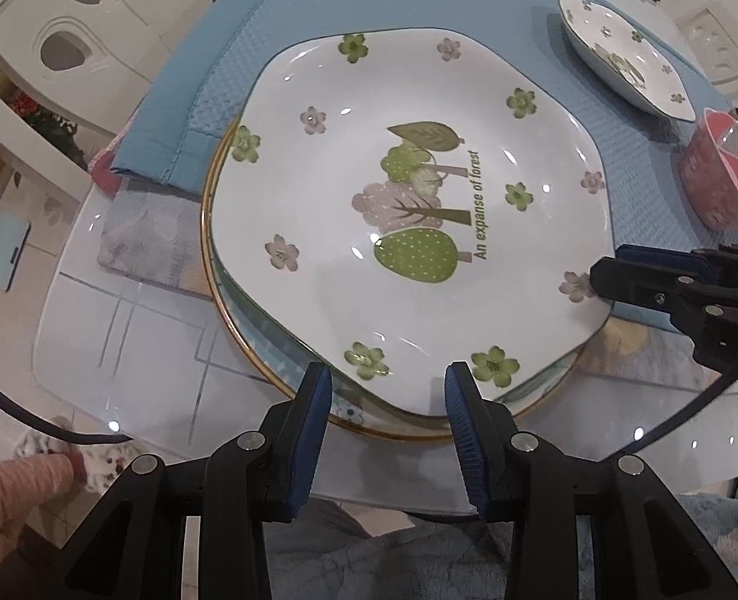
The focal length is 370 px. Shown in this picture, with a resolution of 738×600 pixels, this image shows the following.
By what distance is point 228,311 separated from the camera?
13.0 centimetres

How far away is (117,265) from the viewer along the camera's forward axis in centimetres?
15.7

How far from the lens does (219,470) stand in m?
0.068

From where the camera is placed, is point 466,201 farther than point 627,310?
No

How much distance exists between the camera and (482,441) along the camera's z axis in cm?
8.0

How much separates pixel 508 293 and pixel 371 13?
0.747ft

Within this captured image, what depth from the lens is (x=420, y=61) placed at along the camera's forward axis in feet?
0.545

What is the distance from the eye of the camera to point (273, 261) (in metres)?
0.135

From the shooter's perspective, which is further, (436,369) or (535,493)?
(436,369)

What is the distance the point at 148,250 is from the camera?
0.159m

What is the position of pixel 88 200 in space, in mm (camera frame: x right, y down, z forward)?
(-168, -55, 163)

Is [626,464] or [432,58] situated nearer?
[626,464]

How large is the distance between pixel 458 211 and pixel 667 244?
0.193 m

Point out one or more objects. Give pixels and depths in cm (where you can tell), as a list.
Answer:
- red bowl (728, 174)
- desk (122, 328): 15.5 cm
- gold plate (354, 411): 13.0 cm

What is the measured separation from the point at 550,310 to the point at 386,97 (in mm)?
136

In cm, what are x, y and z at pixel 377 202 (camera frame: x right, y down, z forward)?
(0.4, -4.4, 16.3)

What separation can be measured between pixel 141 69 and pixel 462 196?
0.311 metres

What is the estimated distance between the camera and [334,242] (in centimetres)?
15.5
